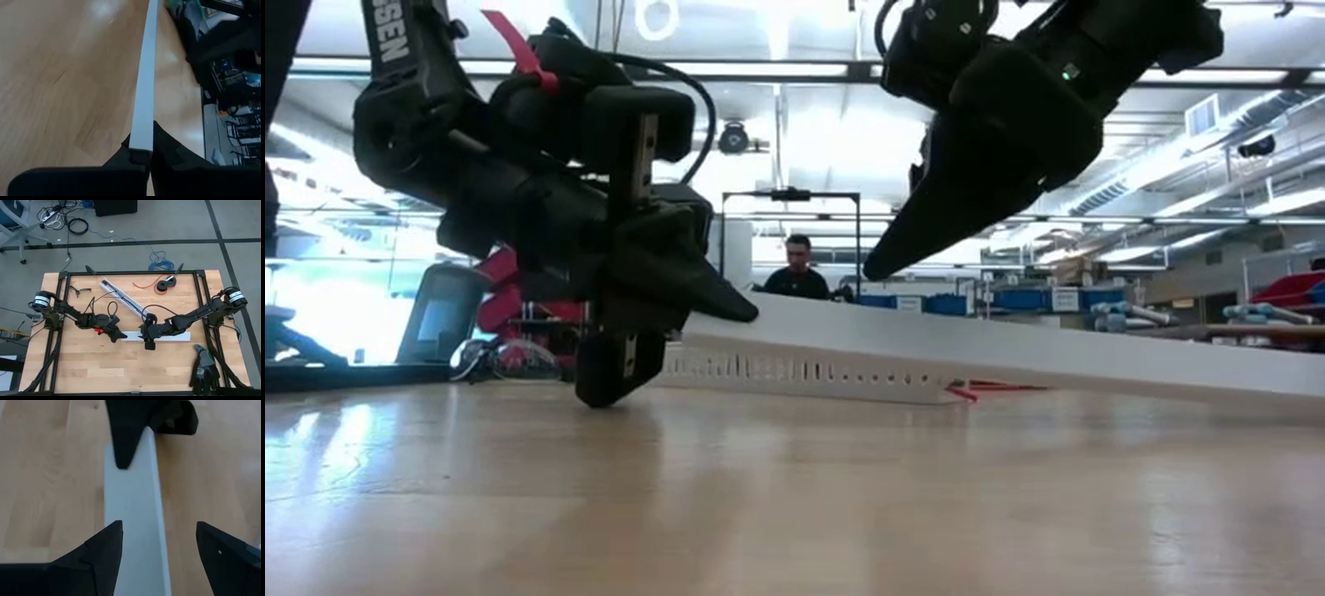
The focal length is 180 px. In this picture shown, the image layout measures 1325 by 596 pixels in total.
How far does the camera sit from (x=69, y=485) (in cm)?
20.8

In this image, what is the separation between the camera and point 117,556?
89mm

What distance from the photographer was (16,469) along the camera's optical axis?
213mm

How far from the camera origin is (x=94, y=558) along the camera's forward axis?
6.4 centimetres

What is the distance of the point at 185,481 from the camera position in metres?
0.222

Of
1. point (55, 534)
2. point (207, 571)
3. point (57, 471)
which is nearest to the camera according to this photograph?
point (207, 571)

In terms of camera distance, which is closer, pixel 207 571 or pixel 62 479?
pixel 207 571

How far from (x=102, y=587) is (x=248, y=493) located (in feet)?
0.743

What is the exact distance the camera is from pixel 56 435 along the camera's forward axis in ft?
0.779

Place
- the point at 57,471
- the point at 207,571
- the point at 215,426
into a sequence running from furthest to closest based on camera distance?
the point at 215,426
the point at 57,471
the point at 207,571

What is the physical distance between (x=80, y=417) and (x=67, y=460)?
0.075m

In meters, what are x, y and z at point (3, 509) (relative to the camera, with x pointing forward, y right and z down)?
(0.191, -0.133, 0.012)

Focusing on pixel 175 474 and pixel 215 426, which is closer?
pixel 175 474

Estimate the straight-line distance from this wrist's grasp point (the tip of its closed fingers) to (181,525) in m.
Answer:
0.099

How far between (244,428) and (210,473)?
114mm

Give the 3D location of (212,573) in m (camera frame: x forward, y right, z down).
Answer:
(0.081, 0.039, 0.036)

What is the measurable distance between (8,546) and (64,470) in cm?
9.6

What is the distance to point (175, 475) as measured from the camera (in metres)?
0.224

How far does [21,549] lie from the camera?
0.175m

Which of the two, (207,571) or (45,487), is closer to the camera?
(207,571)

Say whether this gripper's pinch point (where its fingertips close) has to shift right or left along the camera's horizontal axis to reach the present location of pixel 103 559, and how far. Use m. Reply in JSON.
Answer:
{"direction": "left", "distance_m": 0.028}

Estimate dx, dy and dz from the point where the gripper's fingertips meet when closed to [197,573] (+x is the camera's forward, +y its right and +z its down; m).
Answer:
(0.070, 0.053, 0.059)

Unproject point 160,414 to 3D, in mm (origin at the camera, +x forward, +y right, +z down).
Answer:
(168, 29, -80)

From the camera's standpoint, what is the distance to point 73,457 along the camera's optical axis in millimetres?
224

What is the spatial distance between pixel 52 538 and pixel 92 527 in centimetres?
4.0

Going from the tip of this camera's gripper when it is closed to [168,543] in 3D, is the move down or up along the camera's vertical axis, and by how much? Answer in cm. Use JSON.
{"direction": "down", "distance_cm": 3.0}

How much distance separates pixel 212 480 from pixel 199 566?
11.0 cm
